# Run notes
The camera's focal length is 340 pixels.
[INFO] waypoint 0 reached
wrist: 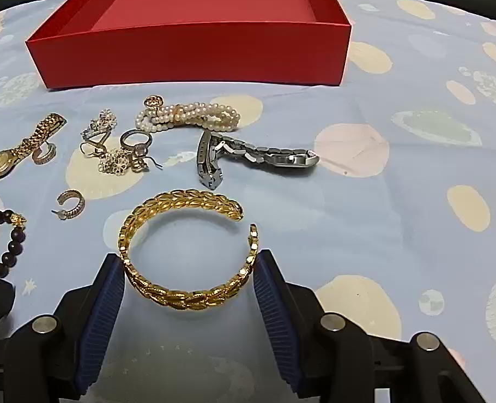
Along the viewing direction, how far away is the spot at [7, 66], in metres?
0.267
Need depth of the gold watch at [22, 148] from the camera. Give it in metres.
0.195
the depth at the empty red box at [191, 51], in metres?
0.209
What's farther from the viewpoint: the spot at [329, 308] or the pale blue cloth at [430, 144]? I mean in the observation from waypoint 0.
pale blue cloth at [430, 144]
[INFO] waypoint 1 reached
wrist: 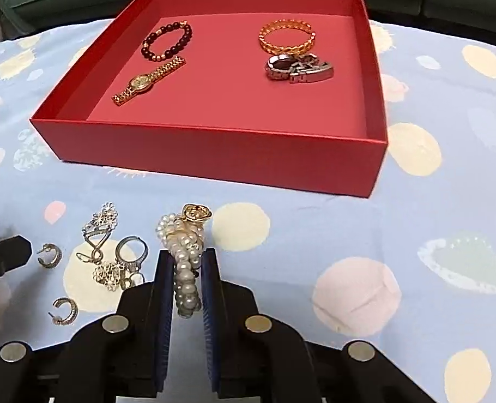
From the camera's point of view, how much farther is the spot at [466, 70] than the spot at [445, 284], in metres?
0.092
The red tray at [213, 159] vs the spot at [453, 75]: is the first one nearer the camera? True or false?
True
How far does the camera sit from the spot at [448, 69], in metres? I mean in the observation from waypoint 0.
0.252
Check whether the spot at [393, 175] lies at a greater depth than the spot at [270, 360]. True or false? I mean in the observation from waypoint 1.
True
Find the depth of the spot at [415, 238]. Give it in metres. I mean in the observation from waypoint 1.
0.181
